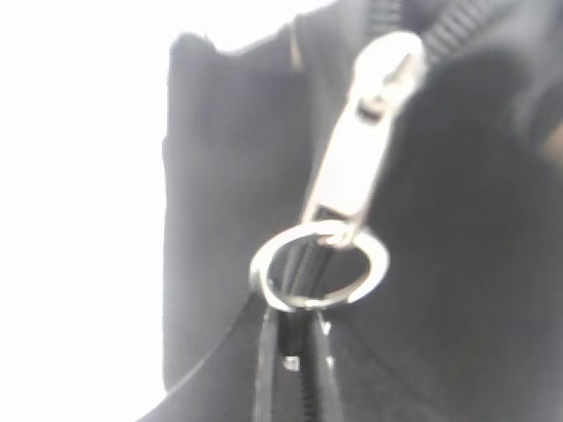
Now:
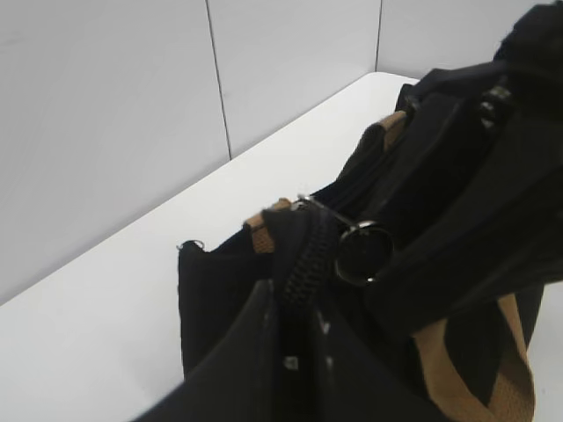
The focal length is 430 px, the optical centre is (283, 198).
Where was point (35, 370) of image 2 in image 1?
out of view
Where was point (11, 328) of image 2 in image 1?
out of view
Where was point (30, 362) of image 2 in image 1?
out of view
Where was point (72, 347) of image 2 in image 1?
out of view
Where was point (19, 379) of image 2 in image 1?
out of view
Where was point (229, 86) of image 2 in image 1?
out of view
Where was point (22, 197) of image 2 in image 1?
out of view
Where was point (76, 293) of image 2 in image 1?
out of view
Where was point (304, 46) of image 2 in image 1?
out of view
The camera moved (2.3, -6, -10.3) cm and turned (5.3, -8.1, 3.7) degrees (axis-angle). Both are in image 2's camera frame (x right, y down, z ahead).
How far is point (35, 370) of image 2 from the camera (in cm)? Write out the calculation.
Same point in image 1: out of view, so can't triangulate
Depth by eye ≈ 37.0 cm
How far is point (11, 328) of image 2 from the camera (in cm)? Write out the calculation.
Same point in image 1: out of view, so can't triangulate
Depth by eye ≈ 40.4 cm
